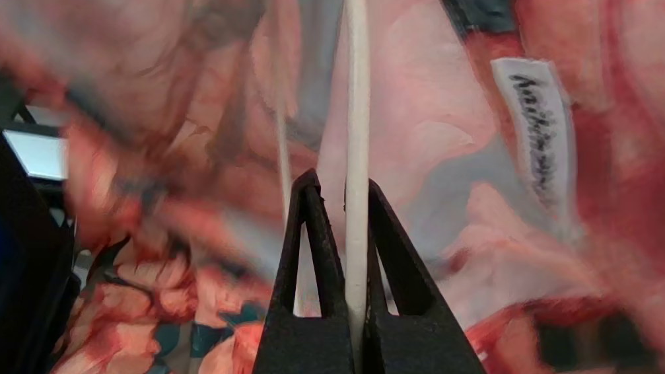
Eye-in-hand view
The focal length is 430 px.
pixel (37, 155) distance from viewpoint	43.8 centimeters.
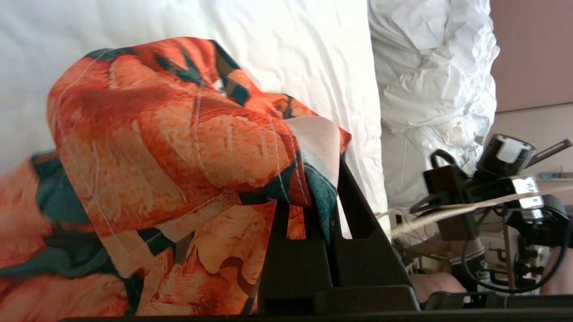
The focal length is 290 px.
pixel (468, 27) distance from viewpoint	104.6 centimeters.
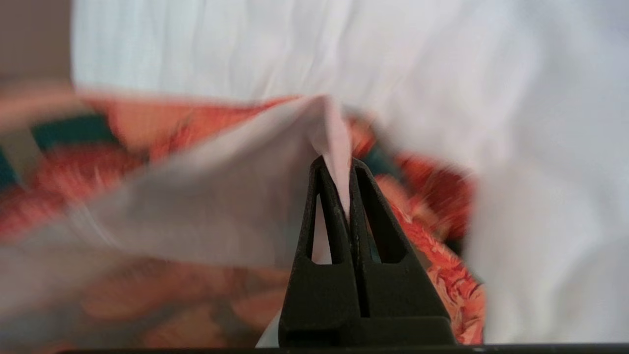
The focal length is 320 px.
pixel (151, 74) distance from viewpoint	36.8 centimeters.
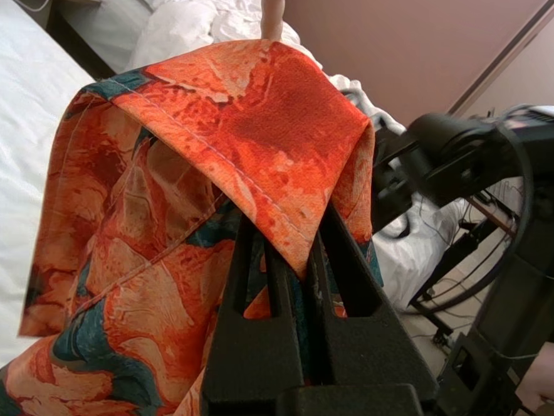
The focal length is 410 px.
pixel (459, 236) distance from viewpoint	156.5 centimeters.
